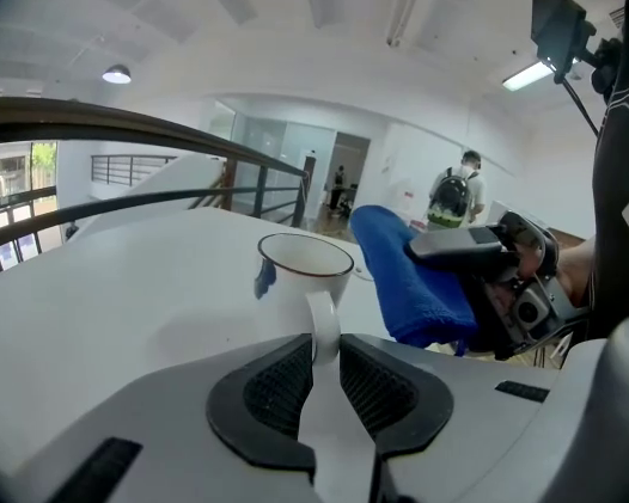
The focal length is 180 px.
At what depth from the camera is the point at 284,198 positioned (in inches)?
117.12

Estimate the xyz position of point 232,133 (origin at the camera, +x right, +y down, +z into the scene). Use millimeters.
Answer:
(-1989, -2820, 3689)

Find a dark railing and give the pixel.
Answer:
(115, 134)

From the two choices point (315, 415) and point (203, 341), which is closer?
point (315, 415)

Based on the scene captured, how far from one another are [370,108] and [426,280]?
3.247 metres

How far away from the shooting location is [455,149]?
2299 mm

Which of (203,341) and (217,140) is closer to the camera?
(203,341)

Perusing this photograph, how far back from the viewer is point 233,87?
7.856ft

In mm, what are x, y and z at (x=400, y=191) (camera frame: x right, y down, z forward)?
(1359, -957, 2634)

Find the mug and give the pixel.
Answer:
[303,268]

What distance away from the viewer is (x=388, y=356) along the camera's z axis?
7.4cm

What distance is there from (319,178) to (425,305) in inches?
181.65

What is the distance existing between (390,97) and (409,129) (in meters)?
0.606

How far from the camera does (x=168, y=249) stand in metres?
0.278

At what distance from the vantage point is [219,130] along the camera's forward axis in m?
3.481

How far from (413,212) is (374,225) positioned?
299.9 cm

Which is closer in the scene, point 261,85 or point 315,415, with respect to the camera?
point 315,415

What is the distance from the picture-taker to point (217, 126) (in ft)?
11.065

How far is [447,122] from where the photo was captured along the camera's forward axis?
2.145 meters
